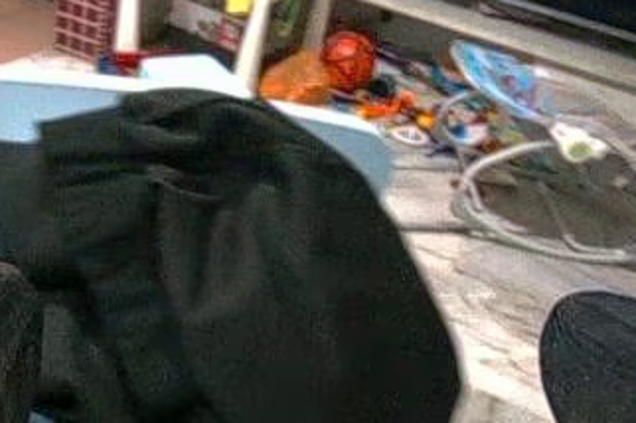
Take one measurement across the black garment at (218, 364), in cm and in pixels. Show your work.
True span: about 21.1 cm
Edges: (51, 416), (430, 299)
Span in the image = sqrt((430 - 51)^2 + (416 - 299)^2) = 397 px
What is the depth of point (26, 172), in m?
0.478
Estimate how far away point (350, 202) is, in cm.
43.2
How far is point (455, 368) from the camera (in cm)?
46.2
